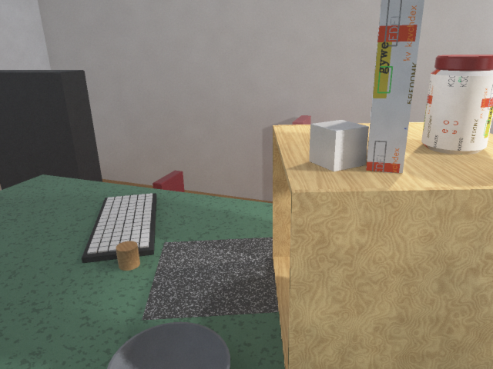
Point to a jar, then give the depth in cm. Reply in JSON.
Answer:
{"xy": [459, 104], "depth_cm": 42.1}

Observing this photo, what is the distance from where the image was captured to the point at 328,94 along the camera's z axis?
2.842m

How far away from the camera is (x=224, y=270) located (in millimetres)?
674

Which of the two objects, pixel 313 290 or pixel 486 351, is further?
pixel 486 351

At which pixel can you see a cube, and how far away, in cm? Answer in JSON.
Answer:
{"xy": [338, 144], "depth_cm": 38.6}

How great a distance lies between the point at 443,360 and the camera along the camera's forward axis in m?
0.407

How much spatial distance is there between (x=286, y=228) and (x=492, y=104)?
36.7 cm

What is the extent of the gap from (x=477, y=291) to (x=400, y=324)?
0.269ft

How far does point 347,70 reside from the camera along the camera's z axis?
8.977ft

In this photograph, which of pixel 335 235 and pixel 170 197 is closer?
pixel 335 235

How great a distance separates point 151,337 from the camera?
1.590ft

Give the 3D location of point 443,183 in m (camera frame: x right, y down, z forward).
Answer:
(0.184, -0.001, 0.356)

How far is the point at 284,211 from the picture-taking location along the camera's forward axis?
26.38 inches

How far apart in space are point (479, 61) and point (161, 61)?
124.92 inches

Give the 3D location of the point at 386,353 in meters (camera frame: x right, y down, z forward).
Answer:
(0.148, 0.179, 0.404)

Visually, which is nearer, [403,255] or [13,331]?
[403,255]

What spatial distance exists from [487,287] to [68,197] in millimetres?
965

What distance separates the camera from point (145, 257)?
2.379ft

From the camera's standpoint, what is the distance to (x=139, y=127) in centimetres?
359.5
